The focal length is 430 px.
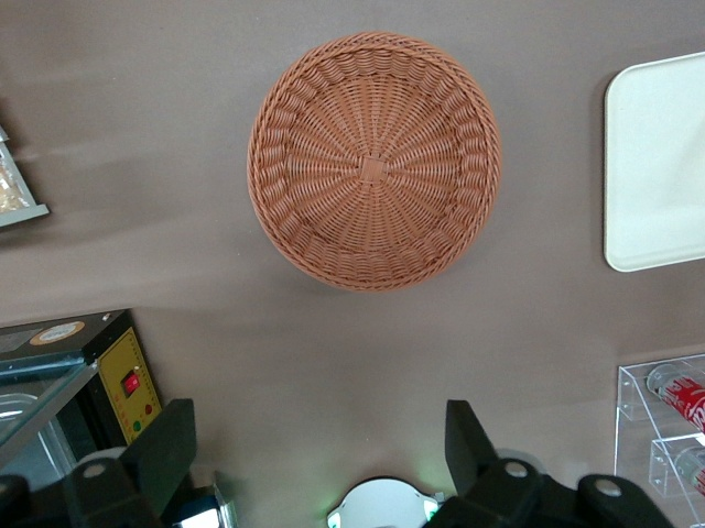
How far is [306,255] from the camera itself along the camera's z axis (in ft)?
1.758

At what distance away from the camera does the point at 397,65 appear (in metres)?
0.479

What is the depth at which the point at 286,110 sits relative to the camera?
19.34 inches

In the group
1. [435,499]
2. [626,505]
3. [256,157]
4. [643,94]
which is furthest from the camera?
[435,499]

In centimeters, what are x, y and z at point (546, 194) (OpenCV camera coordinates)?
(25.4, -10.0, 56.4)

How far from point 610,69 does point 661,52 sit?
60mm

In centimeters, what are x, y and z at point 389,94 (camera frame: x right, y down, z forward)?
(4.0, -20.9, 50.5)

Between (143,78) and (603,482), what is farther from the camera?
(143,78)

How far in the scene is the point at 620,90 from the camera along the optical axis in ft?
1.720

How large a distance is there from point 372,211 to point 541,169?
0.226 metres

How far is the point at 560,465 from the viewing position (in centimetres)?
70.8

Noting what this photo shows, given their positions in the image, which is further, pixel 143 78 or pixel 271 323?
pixel 271 323

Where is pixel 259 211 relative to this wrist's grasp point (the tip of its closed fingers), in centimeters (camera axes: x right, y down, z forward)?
(-10.2, -12.1, 34.2)

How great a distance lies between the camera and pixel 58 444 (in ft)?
1.737

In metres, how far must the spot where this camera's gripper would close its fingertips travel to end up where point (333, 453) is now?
0.579

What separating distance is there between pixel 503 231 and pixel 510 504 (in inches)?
20.67

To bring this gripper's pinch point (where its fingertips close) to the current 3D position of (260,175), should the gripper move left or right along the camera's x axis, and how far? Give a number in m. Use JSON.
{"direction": "left", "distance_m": 0.098}

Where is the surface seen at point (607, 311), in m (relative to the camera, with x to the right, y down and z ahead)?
(0.369, 0.062, 0.621)

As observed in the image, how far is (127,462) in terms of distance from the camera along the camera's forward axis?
0.373 feet

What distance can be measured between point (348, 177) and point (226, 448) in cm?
46.9

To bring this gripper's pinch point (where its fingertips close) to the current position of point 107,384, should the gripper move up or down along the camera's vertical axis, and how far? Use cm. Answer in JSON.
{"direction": "down", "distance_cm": 8.7}

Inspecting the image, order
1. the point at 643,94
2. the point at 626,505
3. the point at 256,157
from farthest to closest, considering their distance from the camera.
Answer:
the point at 643,94
the point at 256,157
the point at 626,505

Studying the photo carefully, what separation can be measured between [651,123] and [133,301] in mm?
726

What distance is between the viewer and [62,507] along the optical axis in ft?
0.319

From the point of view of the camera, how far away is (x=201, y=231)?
22.36 inches

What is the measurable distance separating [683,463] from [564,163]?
21.20 inches
